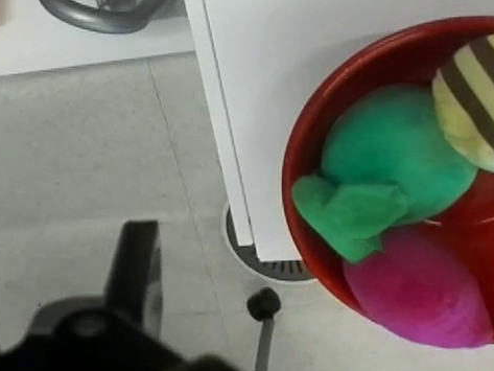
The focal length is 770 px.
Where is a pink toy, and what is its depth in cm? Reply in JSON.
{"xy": [414, 284], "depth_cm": 32.8}
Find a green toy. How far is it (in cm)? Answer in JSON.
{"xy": [395, 175], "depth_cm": 31.8}
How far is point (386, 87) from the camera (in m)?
0.345
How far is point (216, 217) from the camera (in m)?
1.419
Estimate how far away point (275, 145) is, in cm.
40.0
